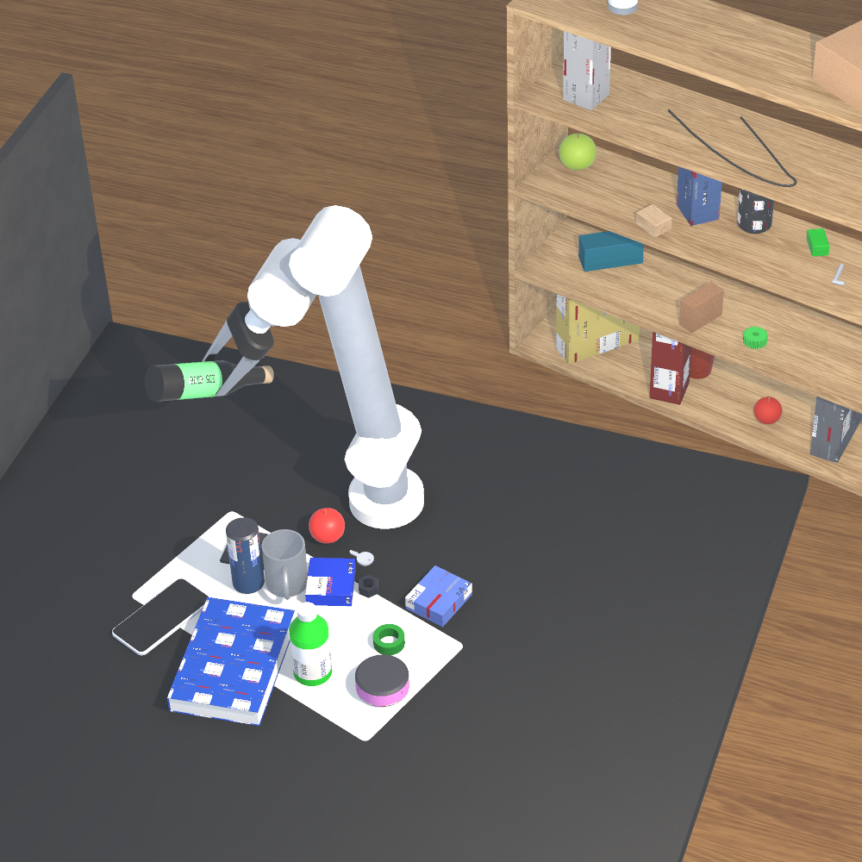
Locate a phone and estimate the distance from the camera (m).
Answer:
(160, 616), 3.778 m

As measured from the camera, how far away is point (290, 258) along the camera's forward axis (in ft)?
11.732

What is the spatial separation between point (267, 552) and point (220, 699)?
0.984ft

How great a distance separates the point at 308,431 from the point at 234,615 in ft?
1.564

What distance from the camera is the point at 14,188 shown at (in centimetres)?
384.7

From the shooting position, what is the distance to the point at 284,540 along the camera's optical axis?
3816 millimetres

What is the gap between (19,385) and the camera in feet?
13.206

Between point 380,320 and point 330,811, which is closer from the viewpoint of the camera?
point 330,811

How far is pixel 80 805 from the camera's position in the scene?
3516 mm

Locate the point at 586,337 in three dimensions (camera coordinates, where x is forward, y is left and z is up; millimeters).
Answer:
(5139, -345, 208)

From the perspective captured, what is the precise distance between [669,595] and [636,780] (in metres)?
0.386

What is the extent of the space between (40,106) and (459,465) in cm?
94.1

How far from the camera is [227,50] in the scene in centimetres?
613.1

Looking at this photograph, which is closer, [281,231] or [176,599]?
[176,599]

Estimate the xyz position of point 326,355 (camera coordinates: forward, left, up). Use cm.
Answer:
(523.8, 23.7, 17.1)

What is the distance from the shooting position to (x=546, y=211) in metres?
5.082

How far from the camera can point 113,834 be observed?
347.4cm

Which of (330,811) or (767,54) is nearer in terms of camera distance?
(330,811)

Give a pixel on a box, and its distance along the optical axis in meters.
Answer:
(438, 596), 3.765 meters
